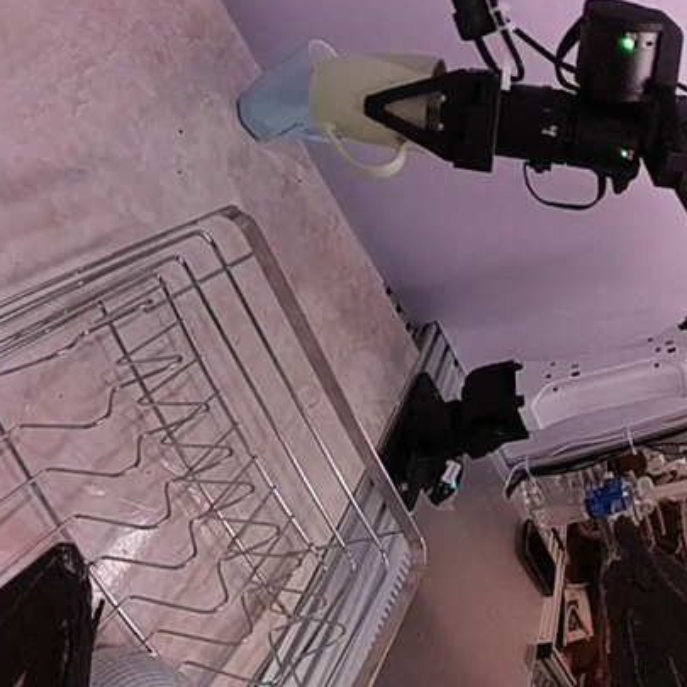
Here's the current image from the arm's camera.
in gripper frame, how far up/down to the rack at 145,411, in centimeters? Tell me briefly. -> It's 17.4 centimeters down.
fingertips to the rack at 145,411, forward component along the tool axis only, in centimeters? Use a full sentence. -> For the fingertips to be even with the rack at 145,411, the arm must advance 26.2 centimeters.
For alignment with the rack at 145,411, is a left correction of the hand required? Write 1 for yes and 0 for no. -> 1
